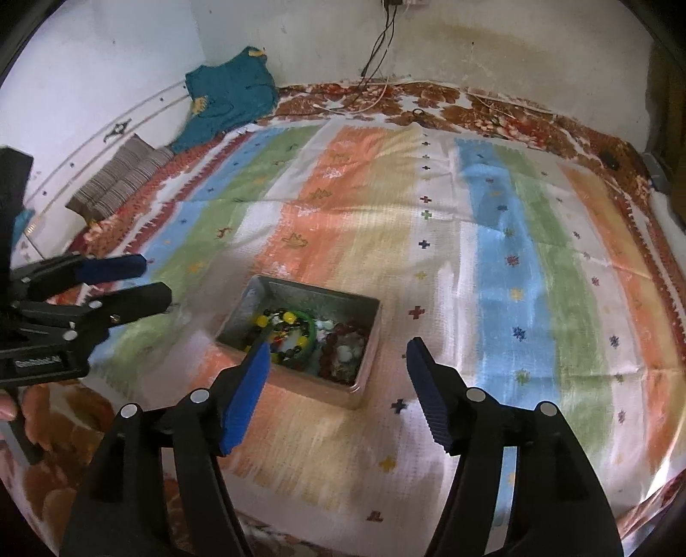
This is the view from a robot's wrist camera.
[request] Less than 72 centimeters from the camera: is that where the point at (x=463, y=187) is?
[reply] Yes
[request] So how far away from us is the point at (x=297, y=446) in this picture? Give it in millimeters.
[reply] 210 millimeters
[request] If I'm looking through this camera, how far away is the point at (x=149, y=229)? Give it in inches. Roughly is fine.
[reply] 18 inches
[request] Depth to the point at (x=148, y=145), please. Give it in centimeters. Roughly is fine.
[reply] 69 centimeters
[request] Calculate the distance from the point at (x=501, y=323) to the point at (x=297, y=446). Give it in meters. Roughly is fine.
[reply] 0.27 meters
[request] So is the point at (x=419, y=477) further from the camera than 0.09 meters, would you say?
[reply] Yes
